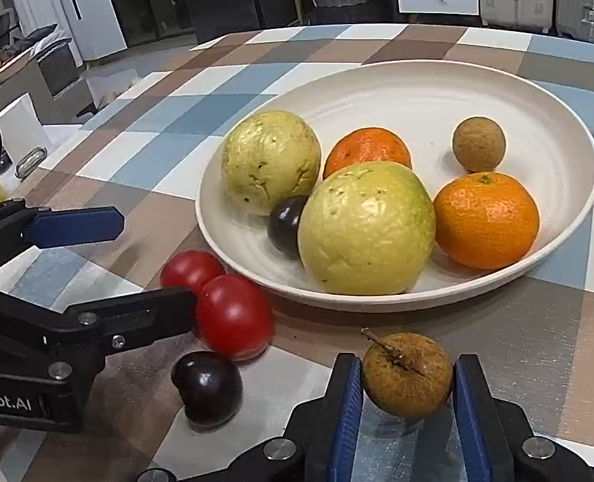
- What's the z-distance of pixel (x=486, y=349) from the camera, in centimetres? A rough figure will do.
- Looks like 14 centimetres.
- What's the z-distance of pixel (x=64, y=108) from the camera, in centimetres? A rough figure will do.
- Looks like 157 centimetres.
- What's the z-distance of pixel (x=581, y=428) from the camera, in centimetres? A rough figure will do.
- Looks like 10 centimetres.
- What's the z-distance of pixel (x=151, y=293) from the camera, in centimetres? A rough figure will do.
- Looks like 15 centimetres.
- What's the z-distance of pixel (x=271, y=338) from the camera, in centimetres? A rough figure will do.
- Looks like 17 centimetres.
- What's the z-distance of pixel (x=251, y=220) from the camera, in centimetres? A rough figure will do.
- Looks like 21 centimetres.
